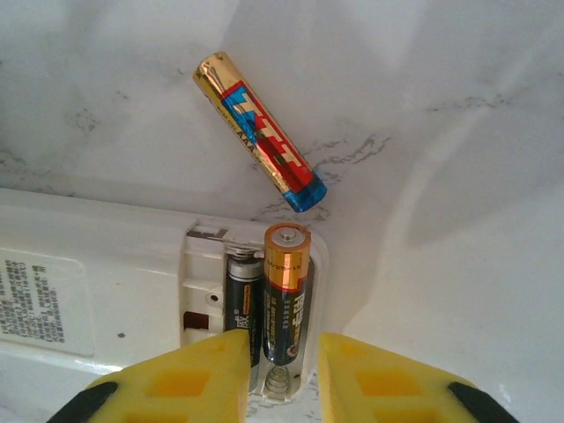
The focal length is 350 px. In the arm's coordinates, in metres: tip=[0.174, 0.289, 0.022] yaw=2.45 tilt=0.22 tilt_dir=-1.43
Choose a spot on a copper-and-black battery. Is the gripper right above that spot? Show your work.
Copper-and-black battery: pixel (284, 292)
Where the gripper would land: (284, 348)
Gap right in the picture ≈ 0.001 m
Gap up in the picture ≈ 0.020 m
Picture right, in the arm's axes = (cos(yaw), sin(yaw)) = (cos(2.45), sin(2.45)) = (-0.770, 0.638)
Picture up, in the arm's axes = (-sin(yaw), cos(yaw)) = (-0.638, -0.770)
Move = gap right × picture right + gap up × picture up = 0.001 × (-0.770, 0.638) + 0.020 × (-0.638, -0.770) = (-0.014, -0.015) m
Goal = tip + move = (0.174, 0.289) + (-0.014, -0.015) = (0.160, 0.274) m
Distance to move = √((-0.014)² + (-0.015)²) = 0.021 m
Lined up (within 0.02 m)? 0.021 ≥ 0.02, so no
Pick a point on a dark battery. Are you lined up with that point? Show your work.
Dark battery: pixel (242, 304)
Where the gripper would land: (284, 348)
Gap right in the picture ≈ -0.011 m
Gap up in the picture ≈ 0.013 m
Picture right, in the arm's axes = (cos(yaw), sin(yaw)) = (cos(2.45), sin(2.45)) = (-0.770, 0.638)
Picture up, in the arm's axes = (-sin(yaw), cos(yaw)) = (-0.638, -0.770)
Move = gap right × picture right + gap up × picture up = -0.011 × (-0.770, 0.638) + 0.013 × (-0.638, -0.770) = (0.000, -0.017) m
Goal = tip + move = (0.174, 0.289) + (0.000, -0.017) = (0.174, 0.272) m
Distance to move = √(0.000² + (-0.017)²) = 0.017 m
Lined up (within 0.02 m)? 0.017 < 0.02, so yes
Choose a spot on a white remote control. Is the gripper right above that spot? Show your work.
White remote control: pixel (98, 265)
Where the gripper would land: (284, 348)
Gap right in the picture ≈ -0.048 m
Gap up in the picture ≈ 0.024 m
Picture right, in the arm's axes = (cos(yaw), sin(yaw)) = (cos(2.45), sin(2.45)) = (-0.770, 0.638)
Picture up, in the arm's axes = (-sin(yaw), cos(yaw)) = (-0.638, -0.770)
Move = gap right × picture right + gap up × picture up = -0.048 × (-0.770, 0.638) + 0.024 × (-0.638, -0.770) = (0.022, -0.049) m
Goal = tip + move = (0.174, 0.289) + (0.022, -0.049) = (0.196, 0.240) m
Distance to move = √(0.022² + (-0.049)²) = 0.054 m
Lined up (within 0.02 m)? 0.054 ≥ 0.02, so no
